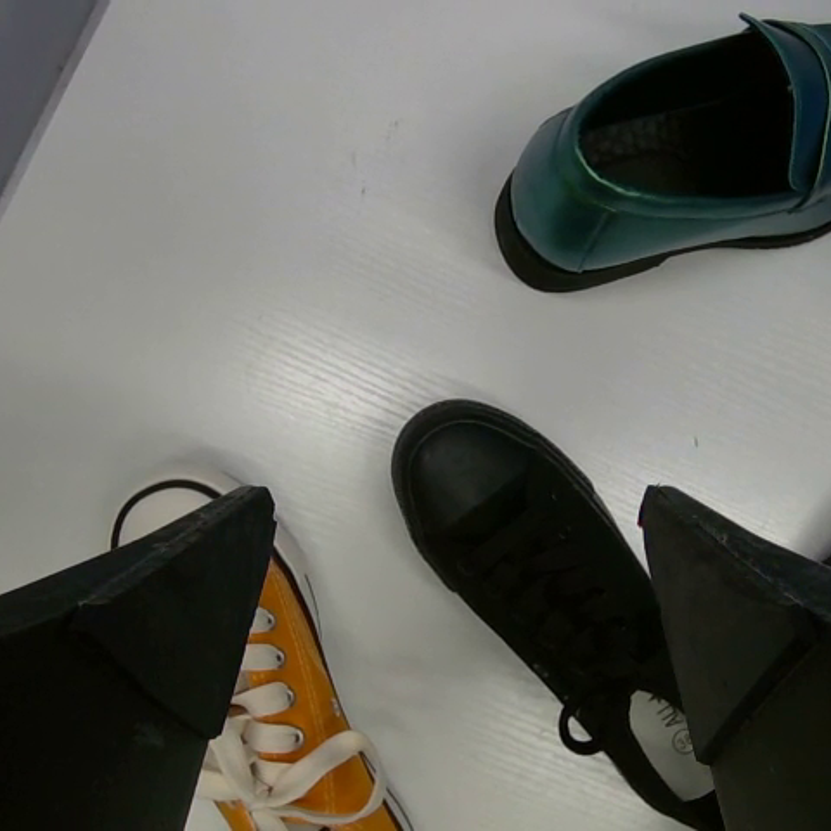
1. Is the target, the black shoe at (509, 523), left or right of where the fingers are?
Right
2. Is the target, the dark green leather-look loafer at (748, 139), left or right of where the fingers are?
Right
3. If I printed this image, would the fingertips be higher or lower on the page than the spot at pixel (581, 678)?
Higher
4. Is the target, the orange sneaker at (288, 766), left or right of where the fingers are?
Left
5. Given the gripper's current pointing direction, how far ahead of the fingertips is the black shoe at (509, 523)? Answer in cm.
8.1 cm
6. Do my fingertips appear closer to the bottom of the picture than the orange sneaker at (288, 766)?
No
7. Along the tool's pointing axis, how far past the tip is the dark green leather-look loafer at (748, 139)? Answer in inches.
9.5 in
